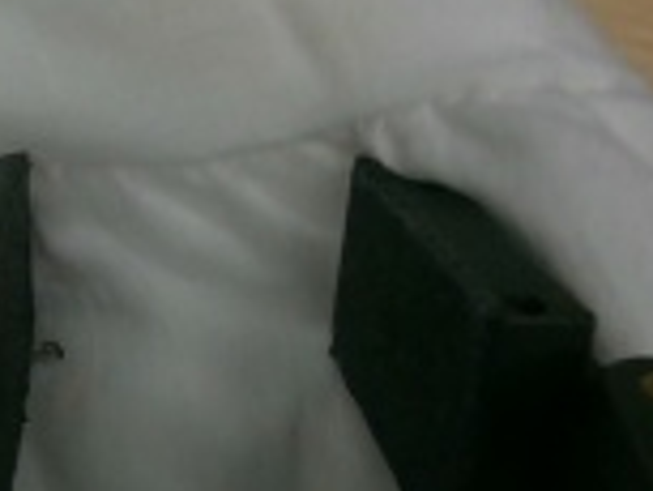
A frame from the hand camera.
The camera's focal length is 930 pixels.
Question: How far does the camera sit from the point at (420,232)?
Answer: Depth: 9.0 centimeters.

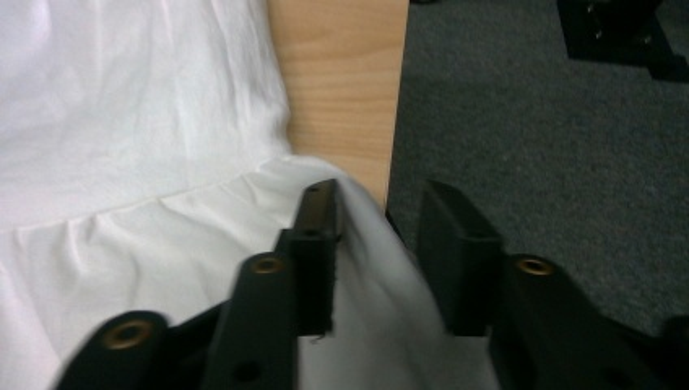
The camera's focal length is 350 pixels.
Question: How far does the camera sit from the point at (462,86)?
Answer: Depth: 103.2 centimeters.

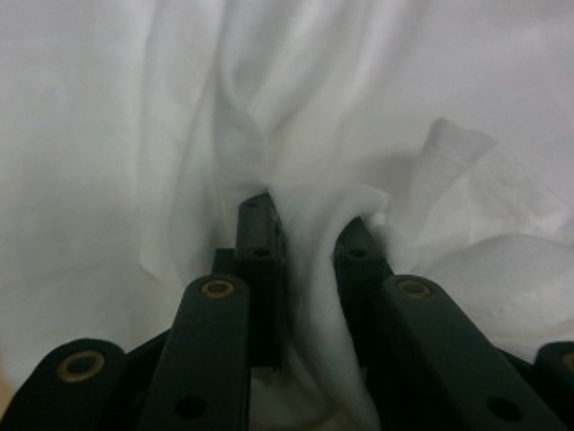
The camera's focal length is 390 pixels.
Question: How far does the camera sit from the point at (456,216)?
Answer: Depth: 11.7 centimeters.

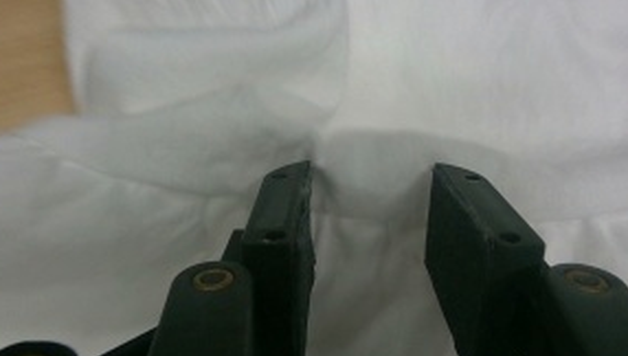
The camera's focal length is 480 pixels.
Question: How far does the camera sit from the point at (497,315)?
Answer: Depth: 7.6 centimeters.

